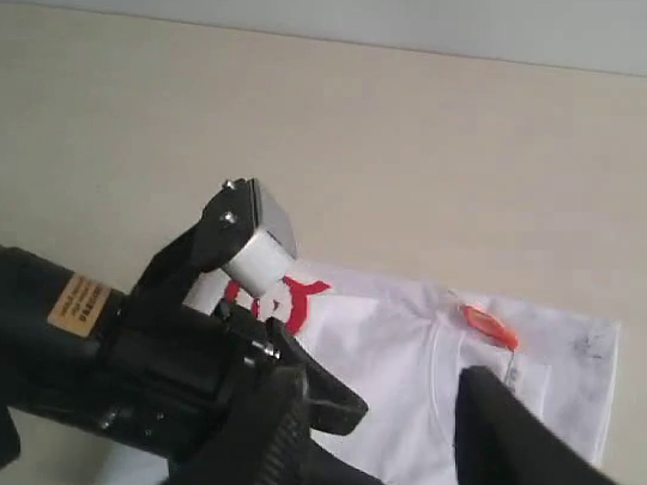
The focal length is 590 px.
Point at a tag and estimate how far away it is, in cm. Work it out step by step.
Position in the image: (488, 325)
Edges: (461, 308), (518, 344)
Size in pixels = √((518 - 461)² + (344 - 308)²) = 67 px
Real size ≈ 5.2 cm
Distance from the camera = focal length × real size / size in pixels = 590 × 5.2 / 67 = 45.8 cm
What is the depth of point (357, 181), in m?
0.560
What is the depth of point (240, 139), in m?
0.611
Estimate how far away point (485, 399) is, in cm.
10.0
